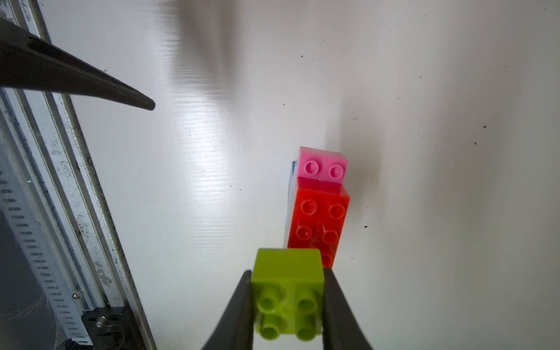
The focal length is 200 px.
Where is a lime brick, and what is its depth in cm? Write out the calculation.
Position in the image: (286, 277)
Opposite edges: (253, 294), (323, 294)
Apparent size = 323 - 253 = 70 px
Real size ≈ 2.9 cm
Depth = focal length · real size / apparent size = 200 · 2.9 / 70 = 8.3 cm
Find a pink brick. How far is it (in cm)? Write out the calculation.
Position in the image: (321, 164)
Opposite edges: (298, 161), (346, 169)
Apparent size = √((346 - 298)² + (169 - 161)²) = 49 px
Real size ≈ 3.1 cm
Depth = focal length · real size / apparent size = 200 · 3.1 / 49 = 12.7 cm
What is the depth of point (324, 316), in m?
0.08
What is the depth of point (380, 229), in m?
0.25
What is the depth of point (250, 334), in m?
0.08
